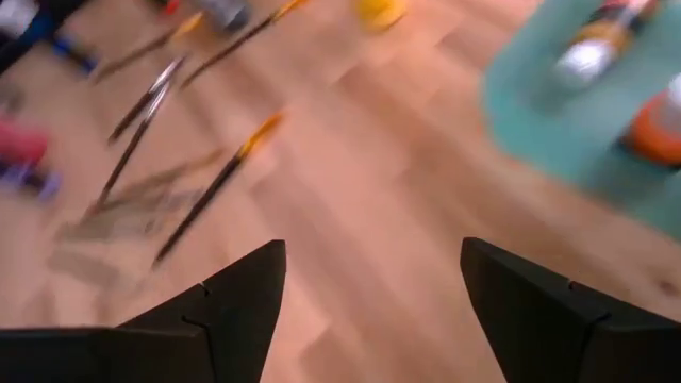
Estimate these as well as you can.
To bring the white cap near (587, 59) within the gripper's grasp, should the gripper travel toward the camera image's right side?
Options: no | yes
yes
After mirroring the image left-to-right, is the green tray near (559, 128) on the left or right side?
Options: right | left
left
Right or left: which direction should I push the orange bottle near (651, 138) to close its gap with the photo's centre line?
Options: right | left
left
